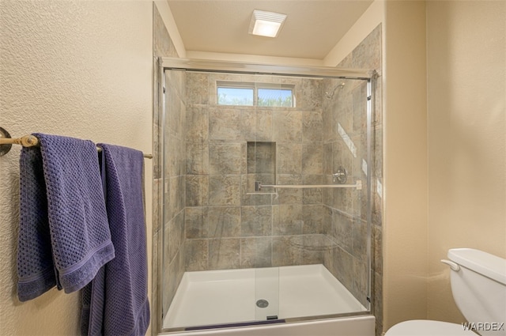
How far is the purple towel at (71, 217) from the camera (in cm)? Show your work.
Opposite edges: (66, 136), (66, 293)
Actual size ≈ 34.1 cm
Apparent size = 293 - 136 = 157 px
Focal length ≈ 210 px
Depth = focal length · actual size / apparent size = 210 · 34.1 / 157 = 45.6 cm
